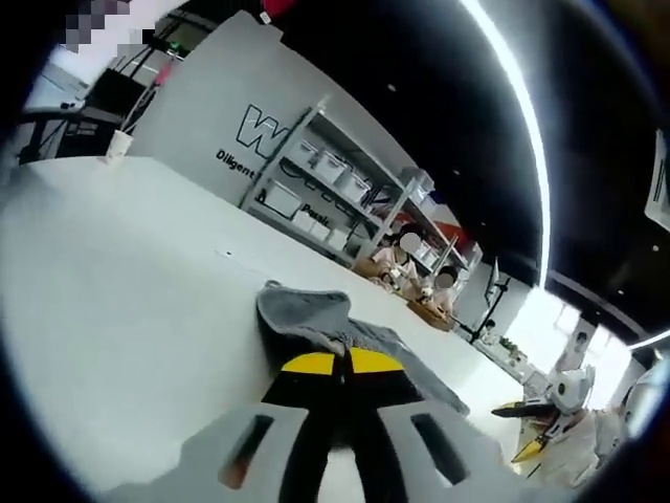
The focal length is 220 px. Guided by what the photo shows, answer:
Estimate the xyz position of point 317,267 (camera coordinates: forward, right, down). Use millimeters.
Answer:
(840, -83, 64)

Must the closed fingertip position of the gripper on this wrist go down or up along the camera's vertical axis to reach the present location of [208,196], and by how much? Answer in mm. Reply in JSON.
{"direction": "up", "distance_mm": 264}

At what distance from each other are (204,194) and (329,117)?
67.61 inches

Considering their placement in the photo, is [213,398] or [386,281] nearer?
[213,398]

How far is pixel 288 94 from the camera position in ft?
7.116

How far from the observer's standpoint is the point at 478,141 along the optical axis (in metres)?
2.160

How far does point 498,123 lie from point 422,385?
2.699 metres

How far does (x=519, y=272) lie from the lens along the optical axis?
4.633 metres

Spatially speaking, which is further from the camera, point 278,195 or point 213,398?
point 278,195

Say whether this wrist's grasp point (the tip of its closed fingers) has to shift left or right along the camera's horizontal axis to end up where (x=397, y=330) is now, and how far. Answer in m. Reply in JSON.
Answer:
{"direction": "right", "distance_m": 0.188}

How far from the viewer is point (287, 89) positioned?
6.994ft

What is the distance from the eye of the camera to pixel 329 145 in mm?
2611

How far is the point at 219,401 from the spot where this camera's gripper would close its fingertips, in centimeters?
11.7

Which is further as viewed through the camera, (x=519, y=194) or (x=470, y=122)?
(x=519, y=194)

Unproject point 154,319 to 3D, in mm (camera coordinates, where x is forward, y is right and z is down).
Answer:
(148, -176, 65)

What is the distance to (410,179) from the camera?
9.453ft

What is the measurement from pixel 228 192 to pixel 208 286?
8.048ft

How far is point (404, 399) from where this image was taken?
5.8 centimetres

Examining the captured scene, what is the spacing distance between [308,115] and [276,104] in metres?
0.738

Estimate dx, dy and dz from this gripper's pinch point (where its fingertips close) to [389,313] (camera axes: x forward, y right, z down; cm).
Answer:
(72.0, 20.4, 20.1)

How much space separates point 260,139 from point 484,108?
258.8 centimetres

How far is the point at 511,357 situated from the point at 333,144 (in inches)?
165.06

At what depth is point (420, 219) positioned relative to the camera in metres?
3.426

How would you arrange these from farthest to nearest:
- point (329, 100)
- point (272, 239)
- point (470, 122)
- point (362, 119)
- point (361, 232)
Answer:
point (361, 232) → point (362, 119) → point (329, 100) → point (470, 122) → point (272, 239)

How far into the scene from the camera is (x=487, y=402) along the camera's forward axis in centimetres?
41.5

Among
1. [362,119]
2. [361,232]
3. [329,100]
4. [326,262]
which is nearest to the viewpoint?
[326,262]

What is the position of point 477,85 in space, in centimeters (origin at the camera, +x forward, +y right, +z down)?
(140.3, 137.4, -164.1)
